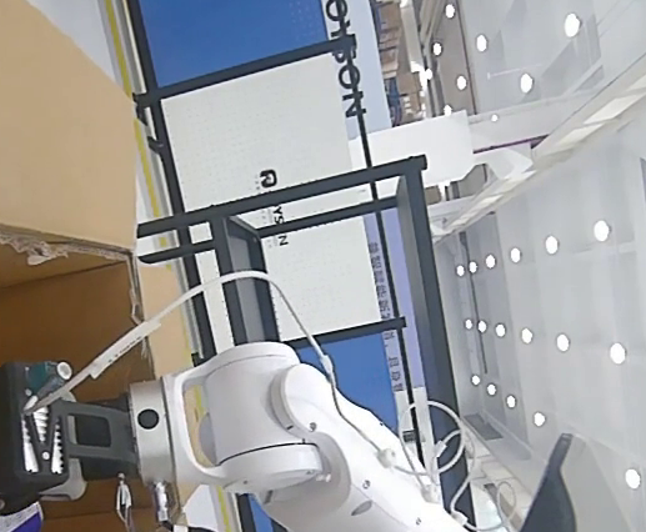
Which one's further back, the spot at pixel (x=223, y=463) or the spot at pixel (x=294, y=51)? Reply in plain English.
Between the spot at pixel (x=223, y=463) and the spot at pixel (x=294, y=51), the object deeper in the scene is the spot at pixel (x=294, y=51).
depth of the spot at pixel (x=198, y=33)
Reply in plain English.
From the lens, the spot at pixel (x=198, y=33) is about 11.0ft away.
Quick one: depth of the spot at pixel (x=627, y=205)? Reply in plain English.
The camera depth at the spot at pixel (x=627, y=205) is 17.0ft.
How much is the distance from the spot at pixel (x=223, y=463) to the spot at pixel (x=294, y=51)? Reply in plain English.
Going straight from the spot at pixel (x=223, y=463) to the spot at pixel (x=294, y=51) covers 10.4ft.
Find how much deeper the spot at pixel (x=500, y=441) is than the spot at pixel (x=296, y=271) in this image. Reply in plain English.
The extra depth of the spot at pixel (x=500, y=441) over the spot at pixel (x=296, y=271) is 9.7ft.
